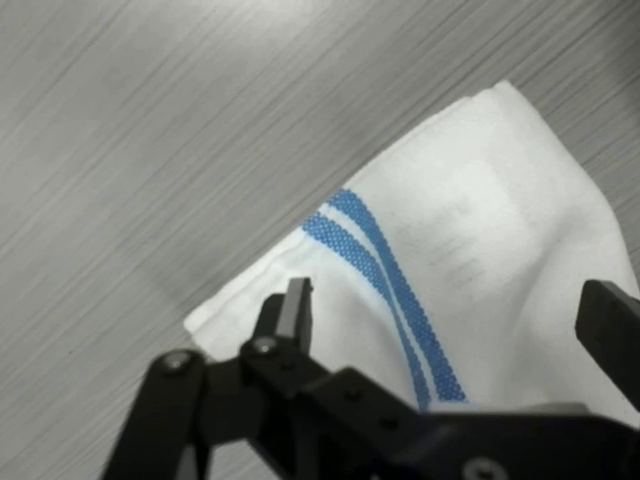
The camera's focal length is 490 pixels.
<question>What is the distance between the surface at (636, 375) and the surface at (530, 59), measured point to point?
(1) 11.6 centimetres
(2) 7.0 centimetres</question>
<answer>(1)</answer>
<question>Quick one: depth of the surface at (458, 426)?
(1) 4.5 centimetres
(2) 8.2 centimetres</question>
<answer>(2)</answer>
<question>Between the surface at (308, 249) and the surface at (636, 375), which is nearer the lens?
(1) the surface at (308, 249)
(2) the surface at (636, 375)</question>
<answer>(2)</answer>
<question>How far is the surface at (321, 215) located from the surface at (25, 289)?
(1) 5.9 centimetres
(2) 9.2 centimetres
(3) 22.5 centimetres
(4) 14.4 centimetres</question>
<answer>(4)</answer>
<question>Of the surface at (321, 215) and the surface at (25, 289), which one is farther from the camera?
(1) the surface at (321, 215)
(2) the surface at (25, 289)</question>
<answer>(2)</answer>
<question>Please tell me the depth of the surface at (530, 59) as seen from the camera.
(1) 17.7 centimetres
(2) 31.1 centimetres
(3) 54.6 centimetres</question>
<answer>(1)</answer>
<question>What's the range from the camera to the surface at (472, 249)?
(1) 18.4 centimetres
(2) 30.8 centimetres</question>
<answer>(1)</answer>
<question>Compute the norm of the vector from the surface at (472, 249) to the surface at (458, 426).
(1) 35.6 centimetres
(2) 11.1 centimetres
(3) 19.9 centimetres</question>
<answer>(2)</answer>
